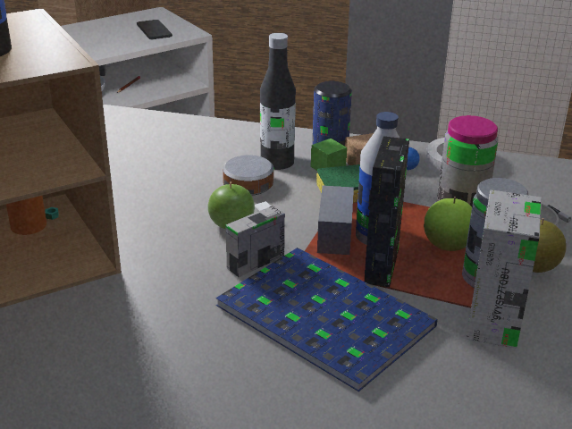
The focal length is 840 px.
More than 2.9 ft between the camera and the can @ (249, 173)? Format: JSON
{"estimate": true}
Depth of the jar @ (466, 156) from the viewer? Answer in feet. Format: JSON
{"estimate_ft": 4.2}
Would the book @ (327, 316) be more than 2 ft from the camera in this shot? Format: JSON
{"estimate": true}
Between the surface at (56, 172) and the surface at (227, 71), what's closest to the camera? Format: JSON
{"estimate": "surface at (56, 172)"}
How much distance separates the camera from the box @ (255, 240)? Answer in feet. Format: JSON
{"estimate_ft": 3.9}
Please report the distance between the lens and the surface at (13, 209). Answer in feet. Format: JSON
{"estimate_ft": 4.1}
